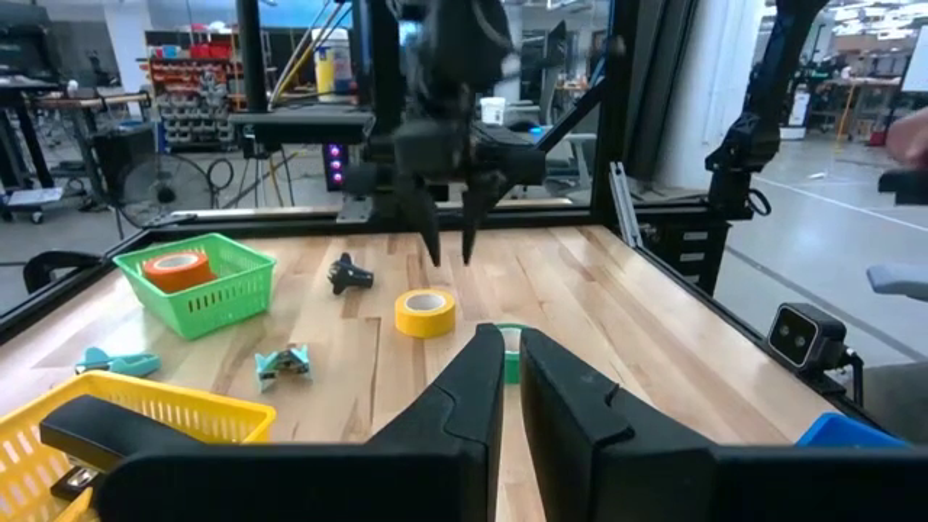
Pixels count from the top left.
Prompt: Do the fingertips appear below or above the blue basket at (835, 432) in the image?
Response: Above.

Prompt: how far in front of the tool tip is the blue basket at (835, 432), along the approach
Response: 11.1 cm.

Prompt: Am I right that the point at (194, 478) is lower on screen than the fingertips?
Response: Yes.

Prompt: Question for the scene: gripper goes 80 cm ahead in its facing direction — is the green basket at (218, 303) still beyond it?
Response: No.

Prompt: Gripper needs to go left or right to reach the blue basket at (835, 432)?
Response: Right.

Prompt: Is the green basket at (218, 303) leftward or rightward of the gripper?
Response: Left.

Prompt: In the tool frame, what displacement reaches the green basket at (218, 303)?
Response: Left by 25.6 cm, down by 13.5 cm, forward by 31.9 cm.

